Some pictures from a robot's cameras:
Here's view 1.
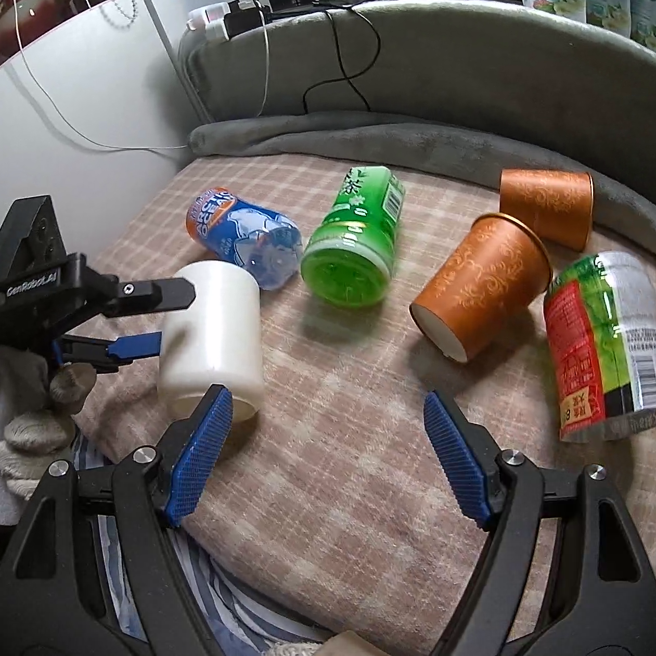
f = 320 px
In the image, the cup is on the right.
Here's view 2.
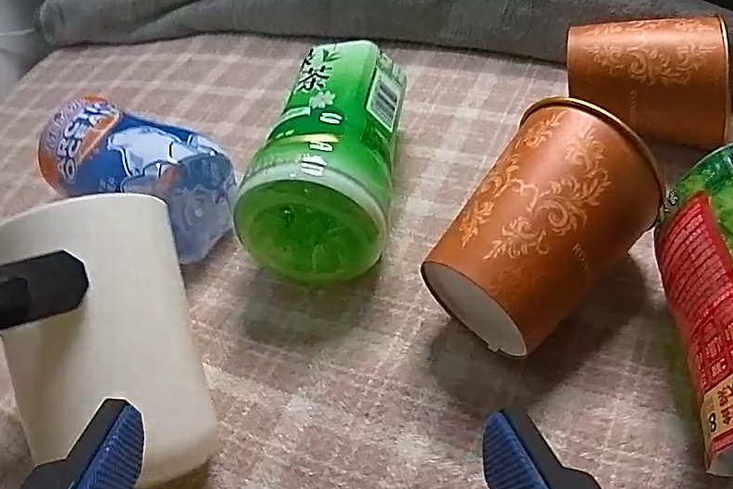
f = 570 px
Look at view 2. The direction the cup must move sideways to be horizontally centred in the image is right.
